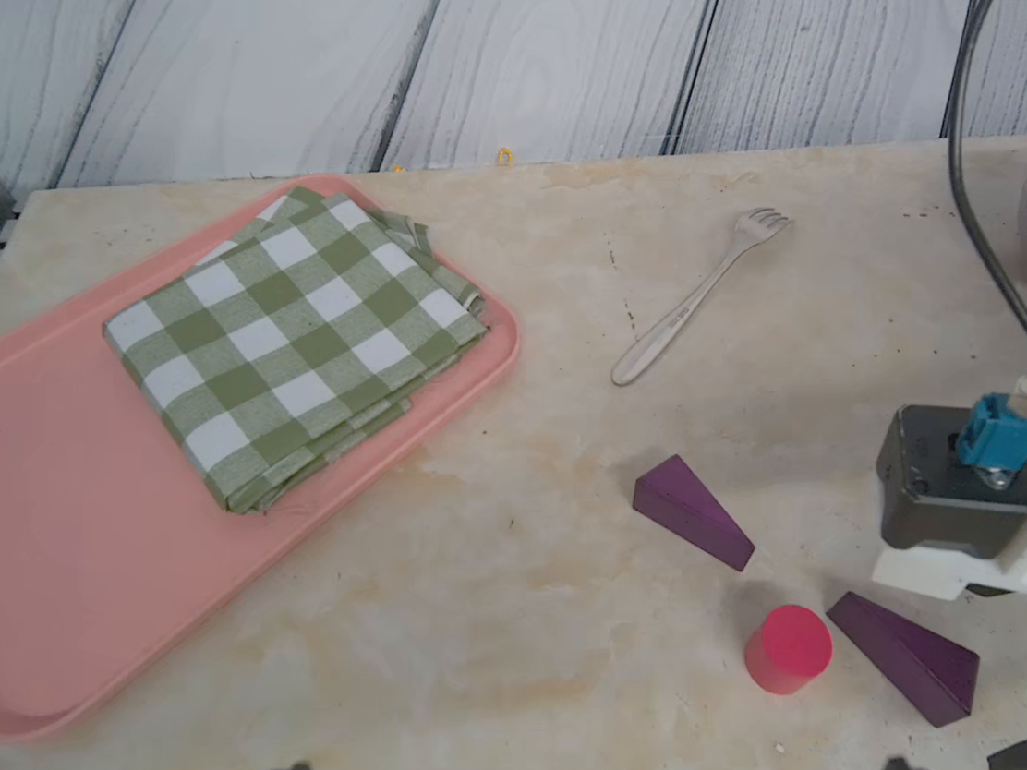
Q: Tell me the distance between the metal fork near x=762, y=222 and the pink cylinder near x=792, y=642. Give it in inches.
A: 11 inches
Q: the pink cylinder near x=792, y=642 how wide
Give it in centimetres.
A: 4 centimetres
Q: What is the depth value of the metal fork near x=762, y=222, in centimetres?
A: 42 centimetres
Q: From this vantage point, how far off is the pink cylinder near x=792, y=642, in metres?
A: 0.26 metres
